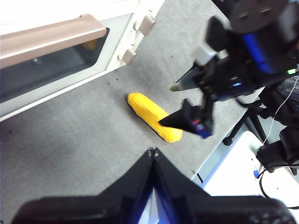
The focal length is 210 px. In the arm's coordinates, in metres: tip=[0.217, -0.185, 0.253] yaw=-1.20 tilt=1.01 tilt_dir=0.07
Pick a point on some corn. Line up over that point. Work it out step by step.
Corn: at (152, 116)
Spot straight below the gripper: (83, 217)
Error right in the image: about 0.094 m
Error up in the image: about 0.176 m
Image right, in the arm's axes = (cos(yaw), sin(yaw)) = (cos(-1.20), sin(-1.20)) = (0.362, -0.932)
Image up, in the arm's axes = (-sin(yaw), cos(yaw)) = (0.932, 0.362)
Move = error right * image right + error up * image up = 0.094 * (0.362, -0.932) + 0.176 * (0.932, 0.362) = (0.198, -0.024) m
Goal = tip + move = (0.217, -0.185) + (0.198, -0.024) = (0.415, -0.209) m
Distance to move = sqrt(0.198^2 + (-0.024)^2) = 0.199 m
Lined up already (within 0.02 m)? 0.199 >= 0.02, so no
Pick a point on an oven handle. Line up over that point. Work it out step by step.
Oven handle: at (46, 40)
Spot straight below the gripper: (83, 217)
Error right in the image: about -0.084 m
Error up in the image: about 0.111 m
Image right, in the arm's axes = (cos(yaw), sin(yaw)) = (cos(-1.20), sin(-1.20)) = (0.362, -0.932)
Image up, in the arm's axes = (-sin(yaw), cos(yaw)) = (0.932, 0.362)
Move = error right * image right + error up * image up = -0.084 * (0.362, -0.932) + 0.111 * (0.932, 0.362) = (0.073, 0.118) m
Goal = tip + move = (0.217, -0.185) + (0.073, 0.118) = (0.290, -0.067) m
Distance to move = sqrt(0.073^2 + 0.118^2) = 0.139 m
Lined up already (within 0.02 m)? 0.139 >= 0.02, so no
